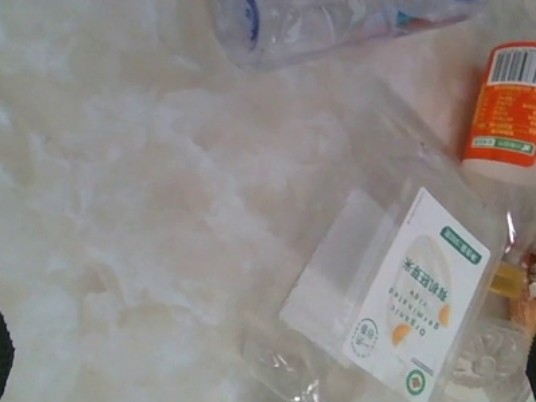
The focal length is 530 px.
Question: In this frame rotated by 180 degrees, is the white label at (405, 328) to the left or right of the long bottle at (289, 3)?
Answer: left

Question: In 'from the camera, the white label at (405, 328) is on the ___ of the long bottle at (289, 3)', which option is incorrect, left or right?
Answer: left

